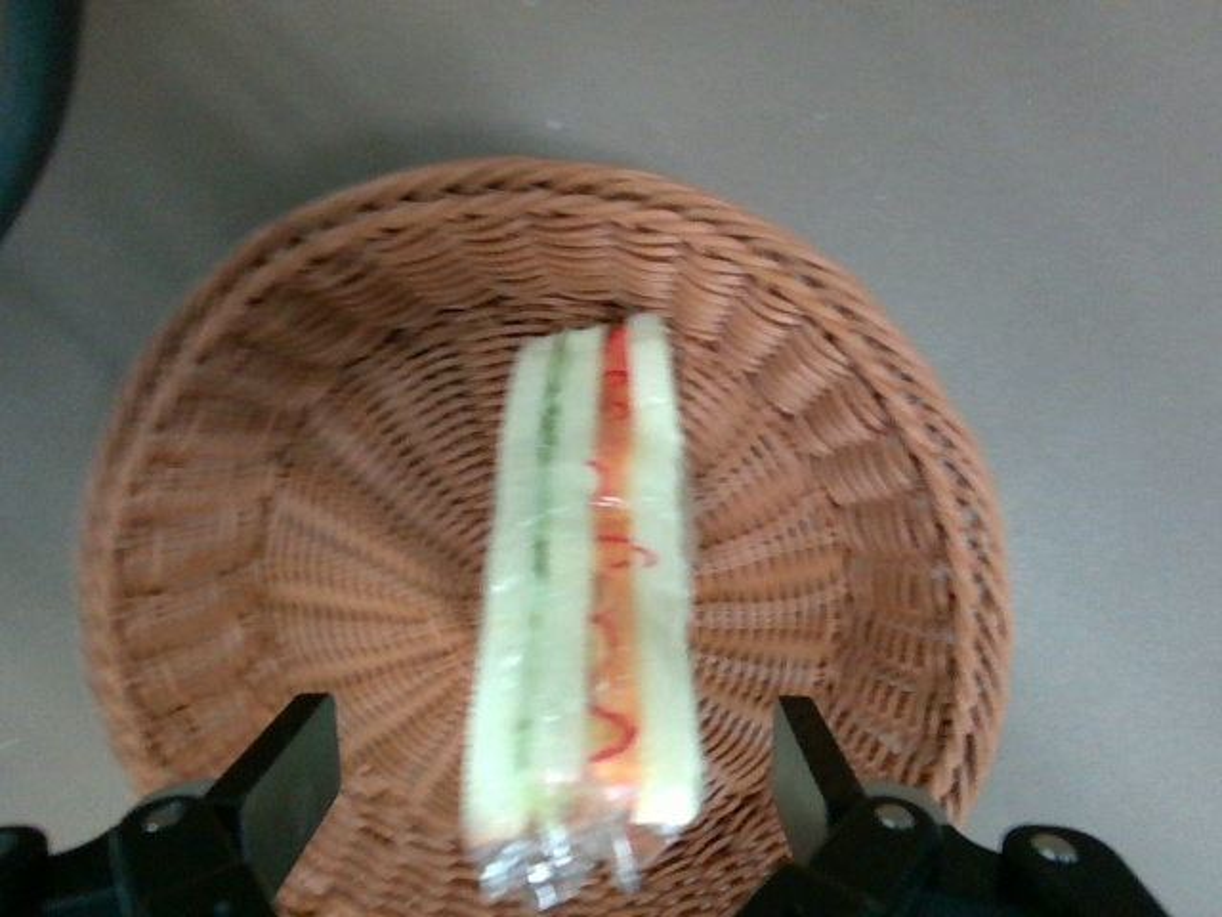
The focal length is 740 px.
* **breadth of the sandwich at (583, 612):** 5.1 centimetres
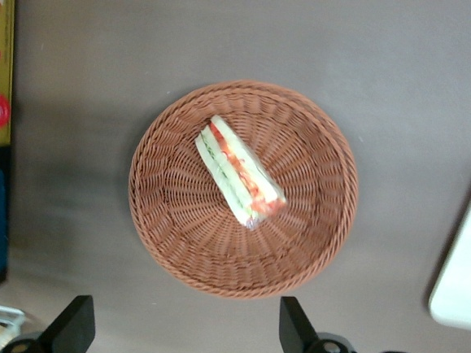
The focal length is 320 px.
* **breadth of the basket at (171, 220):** 29.1 centimetres
